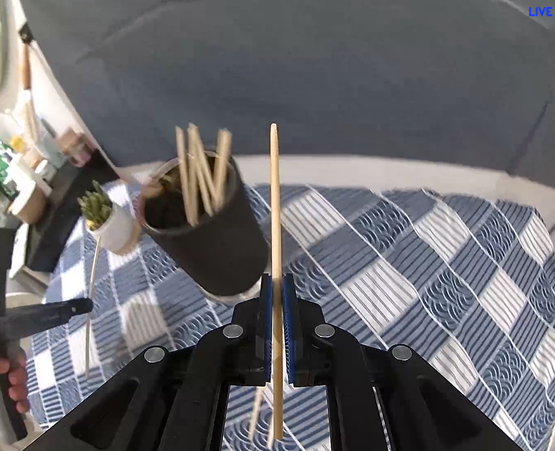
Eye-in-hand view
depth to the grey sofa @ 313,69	29 centimetres
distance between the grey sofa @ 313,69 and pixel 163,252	36 centimetres
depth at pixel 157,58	30 centimetres
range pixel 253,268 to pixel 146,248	22 centimetres
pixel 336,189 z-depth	39 centimetres
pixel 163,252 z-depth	38 centimetres
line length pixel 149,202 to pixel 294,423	29 centimetres
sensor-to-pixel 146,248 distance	39 centimetres
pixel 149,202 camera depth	23 centimetres
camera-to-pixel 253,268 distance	29 centimetres
